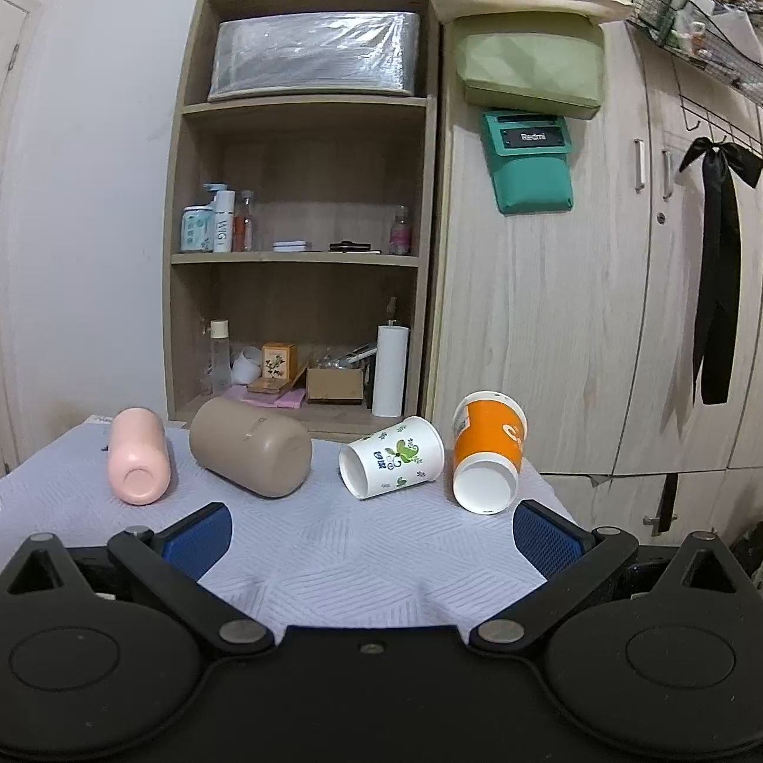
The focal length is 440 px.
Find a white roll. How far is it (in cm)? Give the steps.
Location: (394, 337)
Opposite edges: (386, 416), (393, 325)
Span in the image = √((393 − 386)² + (416 − 325)²) = 91 px
True span ≈ 18.3 cm
Distance from the camera = focal length × true span / span in the image = 440 × 18.3 / 91 = 88.5 cm
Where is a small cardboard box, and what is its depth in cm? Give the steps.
Location: (328, 385)
Opposite edges: (307, 384), (363, 386)
Span in the image = √((363 − 307)² + (386 − 384)²) = 56 px
True span ≈ 11.7 cm
Distance from the camera = focal length × true span / span in the image = 440 × 11.7 / 56 = 91.9 cm
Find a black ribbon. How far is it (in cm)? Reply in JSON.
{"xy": [720, 279], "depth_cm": 54.3}
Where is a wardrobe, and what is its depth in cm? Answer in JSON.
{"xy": [570, 313], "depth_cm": 68.5}
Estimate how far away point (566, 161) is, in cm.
59.1
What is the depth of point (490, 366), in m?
0.719
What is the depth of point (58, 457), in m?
0.407
